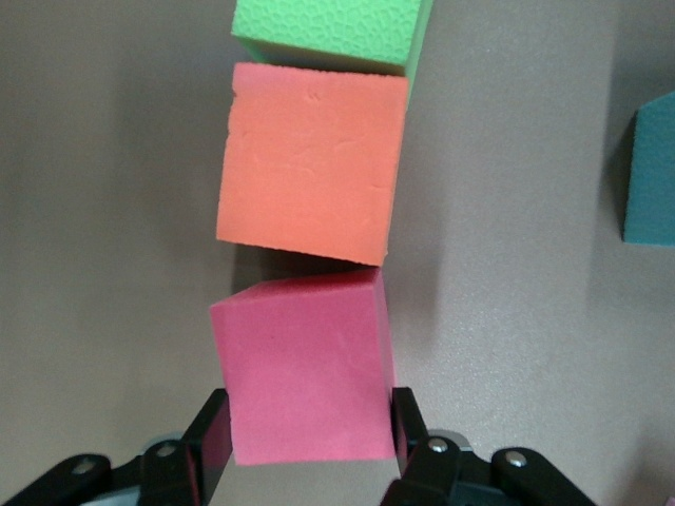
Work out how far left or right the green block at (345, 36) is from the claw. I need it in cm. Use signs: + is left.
-1.2

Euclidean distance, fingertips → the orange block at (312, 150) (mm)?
99

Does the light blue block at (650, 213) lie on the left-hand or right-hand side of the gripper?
right

